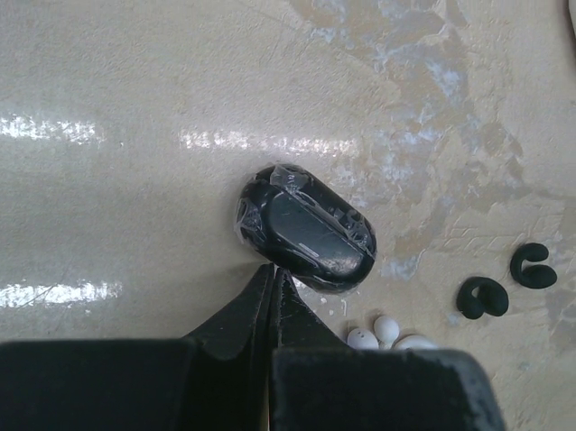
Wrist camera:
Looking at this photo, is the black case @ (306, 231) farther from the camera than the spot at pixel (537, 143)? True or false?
False.
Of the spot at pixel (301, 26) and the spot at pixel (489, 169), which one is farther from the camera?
The spot at pixel (489, 169).
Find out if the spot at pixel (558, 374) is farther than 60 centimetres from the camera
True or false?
False.
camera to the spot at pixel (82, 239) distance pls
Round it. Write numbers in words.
Fourteen centimetres.
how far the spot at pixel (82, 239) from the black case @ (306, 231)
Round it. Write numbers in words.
Nine centimetres.
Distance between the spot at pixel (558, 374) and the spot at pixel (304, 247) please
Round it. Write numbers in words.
Twenty-one centimetres.
